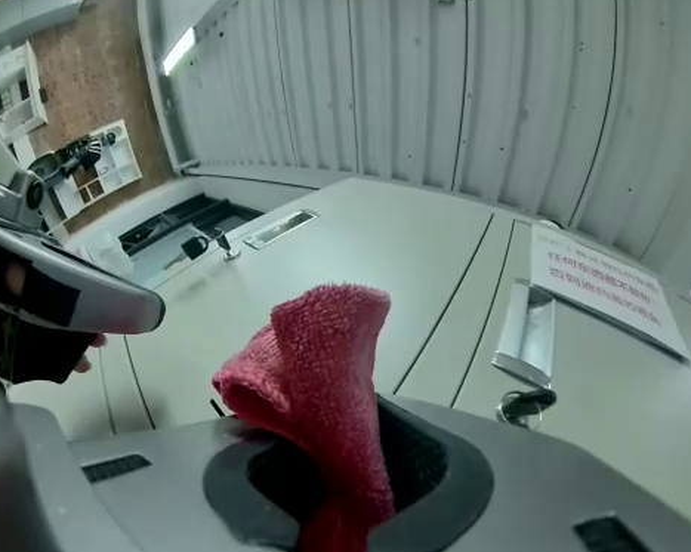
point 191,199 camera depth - 315.0 cm.
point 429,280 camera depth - 19.0 cm.
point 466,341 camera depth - 13.8 cm.
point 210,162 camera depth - 314.7 cm.
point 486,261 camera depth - 20.5 cm.
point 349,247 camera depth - 24.1 cm.
